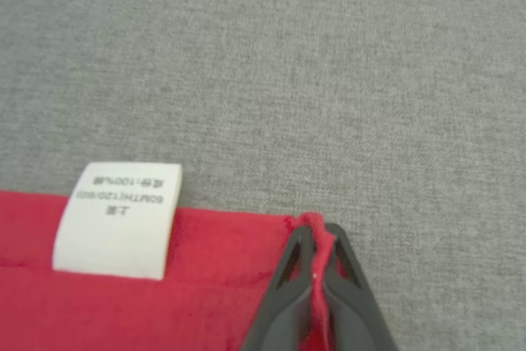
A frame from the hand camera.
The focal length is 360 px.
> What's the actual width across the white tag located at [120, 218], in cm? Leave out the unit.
2.8
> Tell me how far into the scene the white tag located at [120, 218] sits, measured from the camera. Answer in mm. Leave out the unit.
91
